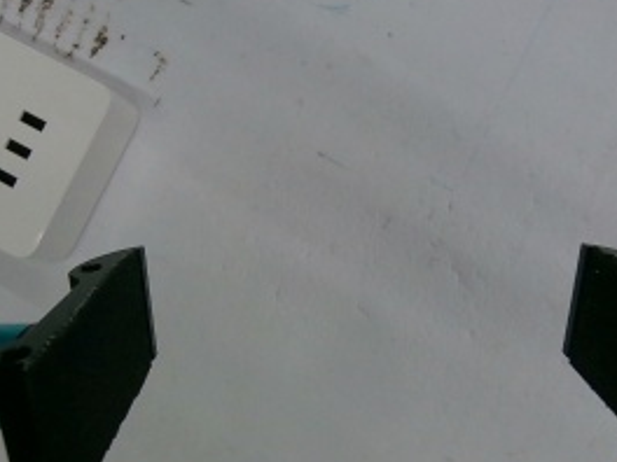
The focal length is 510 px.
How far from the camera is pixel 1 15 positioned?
260 millimetres

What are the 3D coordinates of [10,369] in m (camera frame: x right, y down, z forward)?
(-0.037, 0.017, 0.061)

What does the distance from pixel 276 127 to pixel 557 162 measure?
0.433 feet

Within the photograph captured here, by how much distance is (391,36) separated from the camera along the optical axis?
24.5 centimetres

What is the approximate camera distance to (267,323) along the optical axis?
24.0cm

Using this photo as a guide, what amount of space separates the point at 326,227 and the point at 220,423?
106 mm

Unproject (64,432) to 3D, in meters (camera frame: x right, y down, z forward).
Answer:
(-0.034, 0.028, 0.069)

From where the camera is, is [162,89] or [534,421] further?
[162,89]

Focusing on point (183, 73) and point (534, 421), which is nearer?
point (534, 421)

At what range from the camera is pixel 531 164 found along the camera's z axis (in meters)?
0.24

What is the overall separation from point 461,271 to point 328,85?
0.11 meters

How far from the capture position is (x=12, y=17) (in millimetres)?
259

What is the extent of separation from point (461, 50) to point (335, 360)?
0.16 m

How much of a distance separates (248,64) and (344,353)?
0.15 meters

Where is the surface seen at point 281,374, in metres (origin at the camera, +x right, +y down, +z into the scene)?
(-0.013, 0.068, 0.238)

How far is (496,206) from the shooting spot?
0.24 meters

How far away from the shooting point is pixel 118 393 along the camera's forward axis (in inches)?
3.37

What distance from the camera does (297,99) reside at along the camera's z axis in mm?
246

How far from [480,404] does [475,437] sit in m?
0.01

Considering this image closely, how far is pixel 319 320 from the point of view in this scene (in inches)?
9.39
